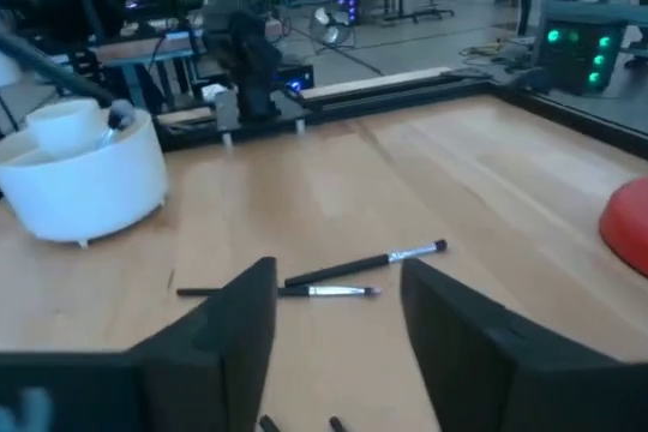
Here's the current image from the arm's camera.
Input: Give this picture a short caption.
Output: Robot gripper above a wooden work table
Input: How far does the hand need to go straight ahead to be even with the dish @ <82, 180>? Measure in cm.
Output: 22.7 centimeters
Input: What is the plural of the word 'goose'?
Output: Geese
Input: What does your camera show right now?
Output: Your dark gripper fingers are over a wooden table with slim brushes lying on it, a white container on the left and a red object on the right.
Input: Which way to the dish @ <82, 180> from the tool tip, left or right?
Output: Left
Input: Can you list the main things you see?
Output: Brushes, white container, red object, wooden table, gripper fingers
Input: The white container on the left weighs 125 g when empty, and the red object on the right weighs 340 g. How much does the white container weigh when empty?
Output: 125 g
